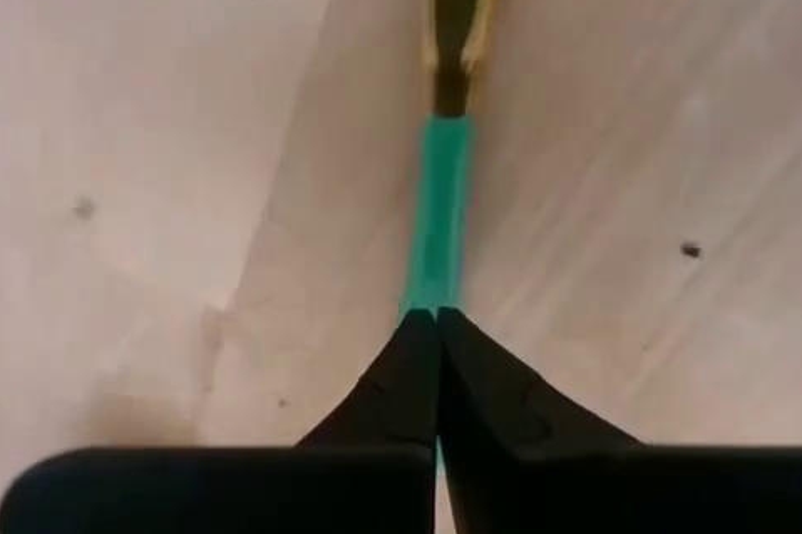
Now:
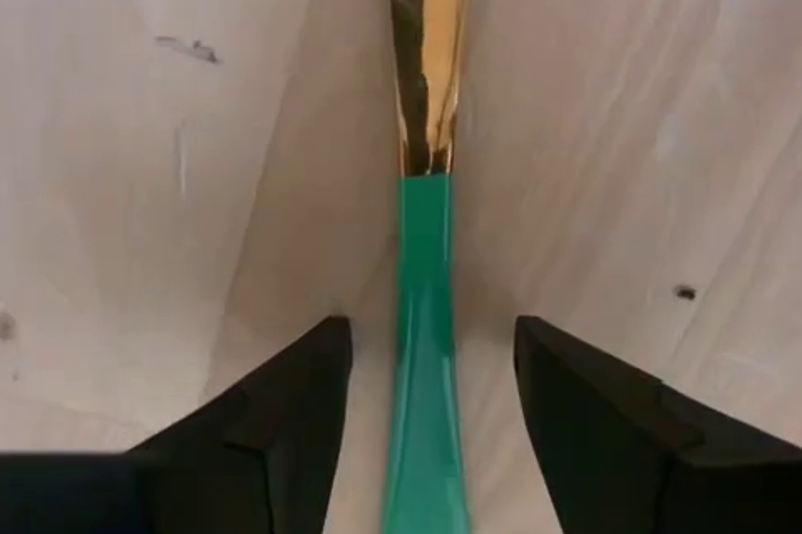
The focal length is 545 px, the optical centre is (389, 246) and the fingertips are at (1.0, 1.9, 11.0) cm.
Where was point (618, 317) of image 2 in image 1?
[622, 264]
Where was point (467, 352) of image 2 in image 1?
[478, 273]
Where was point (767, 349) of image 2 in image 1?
[764, 313]
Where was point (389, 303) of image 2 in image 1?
[407, 224]
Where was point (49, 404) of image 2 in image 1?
[116, 269]
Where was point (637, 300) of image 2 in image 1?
[642, 252]
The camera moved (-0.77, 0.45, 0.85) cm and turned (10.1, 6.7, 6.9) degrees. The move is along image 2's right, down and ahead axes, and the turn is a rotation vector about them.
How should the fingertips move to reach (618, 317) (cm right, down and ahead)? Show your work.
In image 1: (622, 264)
Lens distortion: small
With the camera's turn undone = (622, 264) rotated by (-10.1, -6.7, -6.9) degrees = (559, 335)
Disparity in x = 559 - 618 = -59 px
Pixels from centre = 559 - 389 = 170 px
Depth = (focal length · move right - pixels from centre · move ahead) / disparity = (545 · (-0.77) - 170 · 0.85) / (-59) = (-419.65 - 144.5) / (-59) = -564.15 / (-59) = 9.6 cm
Right of the camera = (x - centre x) · depth / focal length = (618 - 389) · 9.6 / 545 = 4.0 cm
Down from the camera = (y - centre y) · depth / focal length = (317 - 246) · 9.6 / 545 = 1.3 cm
From the fingertips = (right, down, depth) - fingertips = (4.0, 1.3, 9.6) - (1.0, 1.9, 11.0) = (3.0, -0.6, -1.4) cm
If I closed now, would that point be between the fingertips? maybe
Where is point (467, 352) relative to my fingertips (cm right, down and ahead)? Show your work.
In image 1: (478, 273)
Lens distortion: small
With the camera's turn undone = (478, 273) rotated by (-10.1, -6.7, -6.9) degrees = (423, 363)
Disparity in x = 423 - 467 = -44 px
Pixels from centre = 423 - 389 = 34 px
Depth = (focal length · move right - pixels from centre · move ahead) / disparity = (545 · (-0.77) - 34 · 0.85) / (-44) = (-419.65 - 28.9) / (-44) = -448.55 / (-44) = 10.2 cm
Right of the camera = (x - centre x) · depth / focal length = (467 - 389) · 10.2 / 545 = 1.5 cm
Down from the camera = (y - centre y) · depth / focal length = (352 - 246) · 10.2 / 545 = 2.0 cm
From the fingertips = (right, down, depth) - fingertips = (1.5, 2.0, 10.2) - (1.0, 1.9, 11.0) = (0.5, 0.1, -0.8) cm
If I closed now, would that point be between the fingertips? yes
